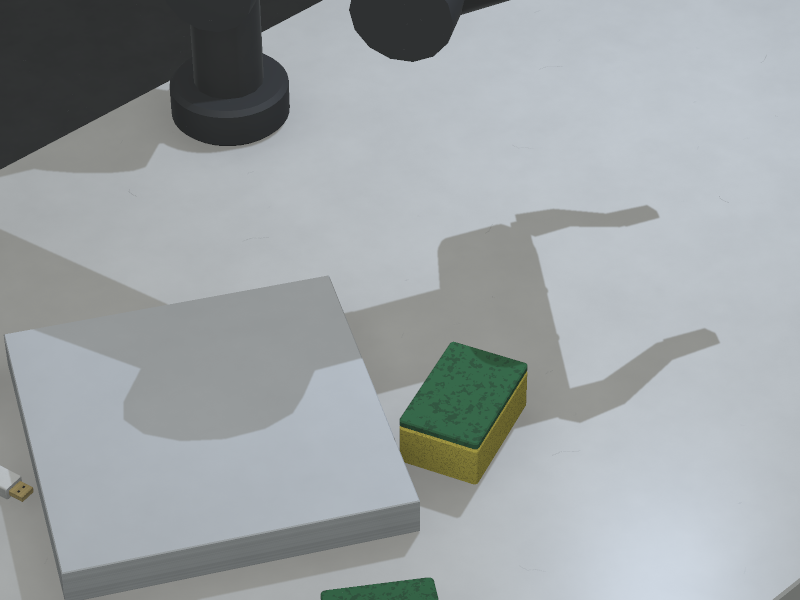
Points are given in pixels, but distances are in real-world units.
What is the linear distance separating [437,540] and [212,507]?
0.500 feet

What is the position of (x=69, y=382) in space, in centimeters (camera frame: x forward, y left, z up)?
(175.5, 23.2, -5.8)

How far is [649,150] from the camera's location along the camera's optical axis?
200.6 centimetres

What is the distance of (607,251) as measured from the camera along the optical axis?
6.263 ft

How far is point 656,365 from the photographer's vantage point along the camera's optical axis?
1.81 meters

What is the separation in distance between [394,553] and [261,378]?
17.2 cm

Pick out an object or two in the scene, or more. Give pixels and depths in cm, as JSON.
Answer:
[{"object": "box", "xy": [206, 438], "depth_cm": 171.1}]

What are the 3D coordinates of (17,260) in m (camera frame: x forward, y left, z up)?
(1.904, 0.291, 0.030)

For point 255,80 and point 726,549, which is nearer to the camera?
point 726,549

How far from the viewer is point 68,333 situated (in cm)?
179.5

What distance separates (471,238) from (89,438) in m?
0.37

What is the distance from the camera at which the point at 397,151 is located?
78.99 inches

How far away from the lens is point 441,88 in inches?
81.56

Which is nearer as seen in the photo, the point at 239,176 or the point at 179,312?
the point at 179,312

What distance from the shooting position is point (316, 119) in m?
2.04

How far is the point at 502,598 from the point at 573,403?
7.70 inches

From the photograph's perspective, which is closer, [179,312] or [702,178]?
[179,312]

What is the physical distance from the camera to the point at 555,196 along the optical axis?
1.96 m
